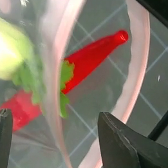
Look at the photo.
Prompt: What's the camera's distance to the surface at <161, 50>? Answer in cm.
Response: 45.4 centimeters

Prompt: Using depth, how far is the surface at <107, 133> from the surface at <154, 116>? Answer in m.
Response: 0.312 meters

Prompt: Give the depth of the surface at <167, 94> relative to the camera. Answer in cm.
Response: 43.6 centimeters

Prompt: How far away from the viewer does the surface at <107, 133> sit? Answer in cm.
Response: 12.2 centimeters

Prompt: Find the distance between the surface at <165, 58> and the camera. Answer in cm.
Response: 45.3 centimeters

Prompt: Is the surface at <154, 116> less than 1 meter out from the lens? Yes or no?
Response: yes

